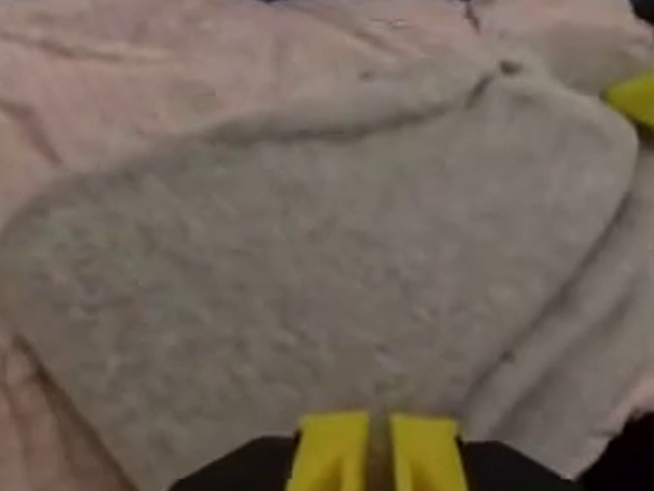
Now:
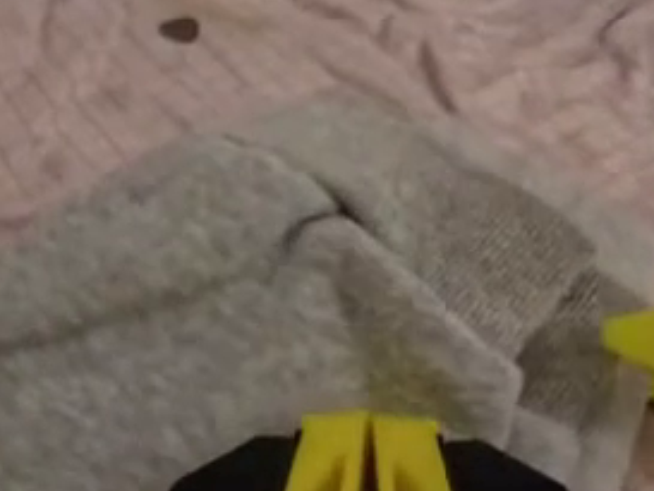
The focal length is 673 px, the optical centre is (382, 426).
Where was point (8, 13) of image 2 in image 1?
[245, 48]
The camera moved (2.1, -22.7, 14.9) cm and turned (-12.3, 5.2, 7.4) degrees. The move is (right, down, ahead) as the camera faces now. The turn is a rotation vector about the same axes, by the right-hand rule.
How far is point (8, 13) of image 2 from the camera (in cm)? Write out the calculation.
Same point in image 1: (245, 48)
Lens distortion: too large to triangulate
Depth by eye ~ 45.8 cm
